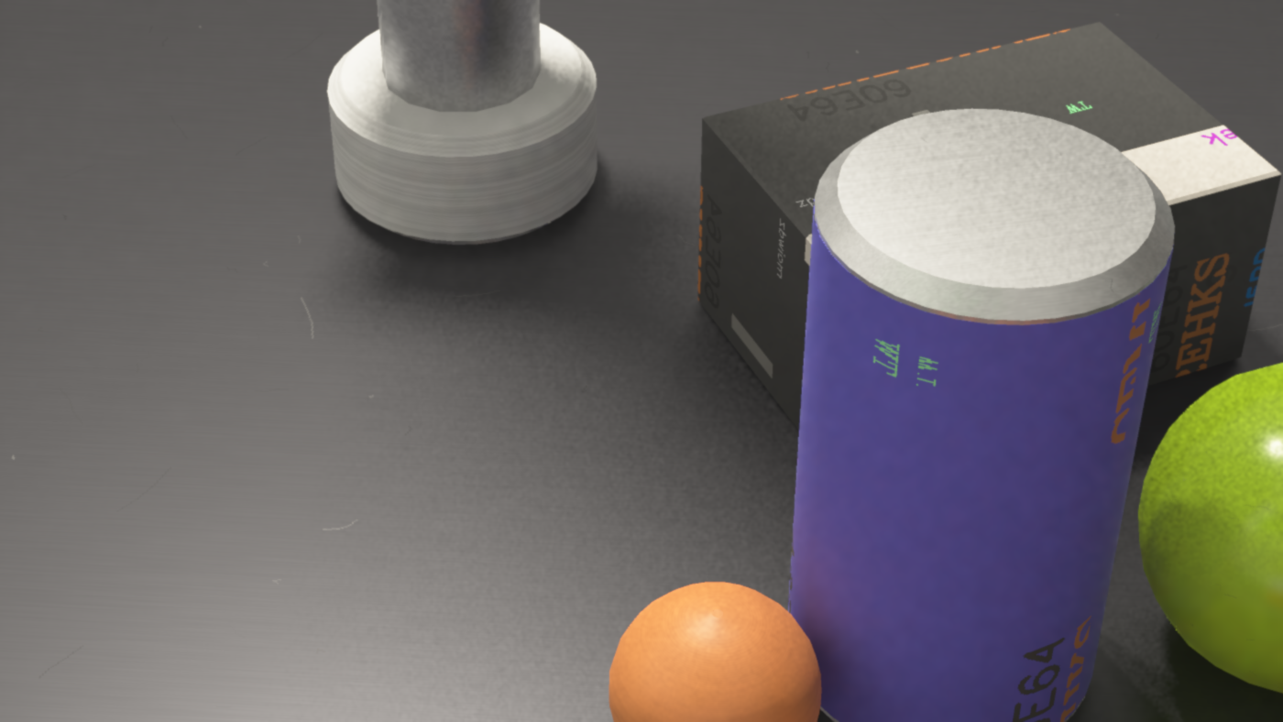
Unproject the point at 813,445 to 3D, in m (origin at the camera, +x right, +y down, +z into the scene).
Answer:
(0.033, 0.016, 0.435)

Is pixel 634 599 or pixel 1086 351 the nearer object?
pixel 1086 351

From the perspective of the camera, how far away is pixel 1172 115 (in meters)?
0.55

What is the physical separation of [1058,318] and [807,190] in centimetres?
14.5

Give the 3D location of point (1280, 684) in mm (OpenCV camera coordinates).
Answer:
(131, 66, 457)

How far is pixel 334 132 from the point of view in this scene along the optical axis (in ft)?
1.99

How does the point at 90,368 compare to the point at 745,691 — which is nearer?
the point at 745,691

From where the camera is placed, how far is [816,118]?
0.55 m

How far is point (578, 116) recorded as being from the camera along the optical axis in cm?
59.8

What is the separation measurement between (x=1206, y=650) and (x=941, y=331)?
0.12 meters

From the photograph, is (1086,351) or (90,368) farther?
(90,368)

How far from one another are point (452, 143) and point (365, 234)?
0.140 feet

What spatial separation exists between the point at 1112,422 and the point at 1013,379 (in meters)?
0.03

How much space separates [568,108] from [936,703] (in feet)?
0.71

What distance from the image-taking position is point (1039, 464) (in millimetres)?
409

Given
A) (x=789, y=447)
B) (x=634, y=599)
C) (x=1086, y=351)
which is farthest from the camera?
(x=789, y=447)

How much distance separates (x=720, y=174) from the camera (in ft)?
1.80

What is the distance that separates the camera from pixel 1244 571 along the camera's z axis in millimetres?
443

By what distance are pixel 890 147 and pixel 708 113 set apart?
0.24 metres

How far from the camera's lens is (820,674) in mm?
463

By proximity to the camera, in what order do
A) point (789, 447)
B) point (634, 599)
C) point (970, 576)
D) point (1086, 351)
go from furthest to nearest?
1. point (789, 447)
2. point (634, 599)
3. point (970, 576)
4. point (1086, 351)

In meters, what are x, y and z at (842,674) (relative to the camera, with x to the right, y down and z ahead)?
(0.041, 0.064, 0.456)

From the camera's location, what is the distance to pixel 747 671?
0.43m
